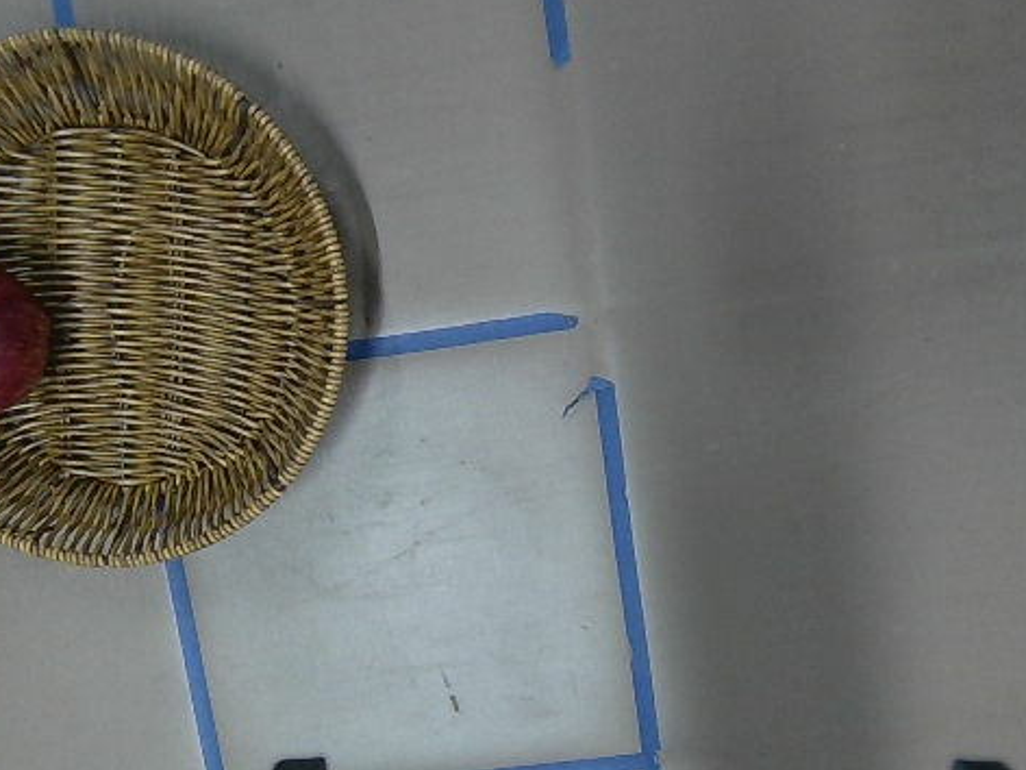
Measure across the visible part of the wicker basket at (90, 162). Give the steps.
True size ~ 24.9 cm
Edge pixels: (13, 37), (172, 555)
Size in pixels = sqrt((172 - 13)**2 + (555 - 37)**2) = 542 px
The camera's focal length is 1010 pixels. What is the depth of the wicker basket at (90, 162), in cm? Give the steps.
Depth = focal length * true size / size in pixels = 1010 * 24.9 / 542 = 46.4 cm
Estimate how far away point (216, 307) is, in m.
0.495
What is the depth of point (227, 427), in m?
0.503
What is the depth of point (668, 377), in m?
0.498
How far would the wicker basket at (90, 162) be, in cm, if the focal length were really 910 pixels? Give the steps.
Depth = focal length * true size / size in pixels = 910 * 24.9 / 542 = 41.8 cm
